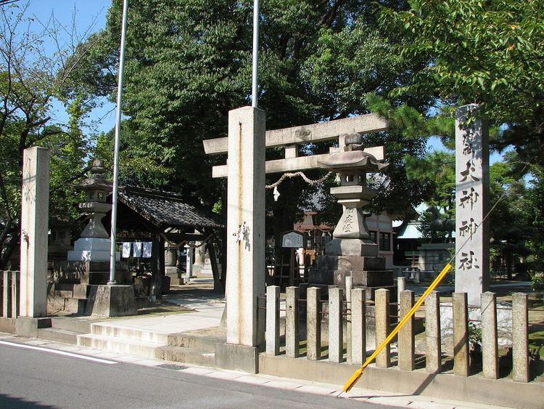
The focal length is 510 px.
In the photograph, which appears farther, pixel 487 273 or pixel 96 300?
pixel 96 300

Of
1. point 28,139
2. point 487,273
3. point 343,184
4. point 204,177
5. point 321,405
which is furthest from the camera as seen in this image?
point 204,177

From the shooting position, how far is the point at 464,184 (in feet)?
27.1

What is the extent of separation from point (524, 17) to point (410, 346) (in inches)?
183

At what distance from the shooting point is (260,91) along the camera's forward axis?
19.0m

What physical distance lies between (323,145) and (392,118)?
30.5ft

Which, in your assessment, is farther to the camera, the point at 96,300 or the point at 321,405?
the point at 96,300

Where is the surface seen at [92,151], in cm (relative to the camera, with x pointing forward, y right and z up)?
(1844, -649, 191)

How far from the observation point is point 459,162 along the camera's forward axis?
839cm

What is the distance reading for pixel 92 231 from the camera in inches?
592

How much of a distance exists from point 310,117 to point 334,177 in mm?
3209

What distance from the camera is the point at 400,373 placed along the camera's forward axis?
6.96m

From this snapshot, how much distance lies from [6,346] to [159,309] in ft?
16.9

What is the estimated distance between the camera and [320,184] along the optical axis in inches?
770

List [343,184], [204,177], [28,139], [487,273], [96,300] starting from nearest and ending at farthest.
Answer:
1. [487,273]
2. [343,184]
3. [96,300]
4. [28,139]
5. [204,177]

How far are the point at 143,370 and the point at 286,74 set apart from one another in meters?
14.0

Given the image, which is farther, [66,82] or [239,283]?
[66,82]

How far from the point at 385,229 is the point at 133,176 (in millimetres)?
28102

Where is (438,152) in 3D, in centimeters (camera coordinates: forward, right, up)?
(1231, 402, 124)

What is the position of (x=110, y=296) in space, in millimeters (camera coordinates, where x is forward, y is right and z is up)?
(13211, -4179, -2385)

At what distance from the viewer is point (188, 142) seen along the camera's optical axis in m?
19.7

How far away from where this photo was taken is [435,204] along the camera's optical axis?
99.8 feet

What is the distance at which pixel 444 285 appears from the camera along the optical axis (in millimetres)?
25500
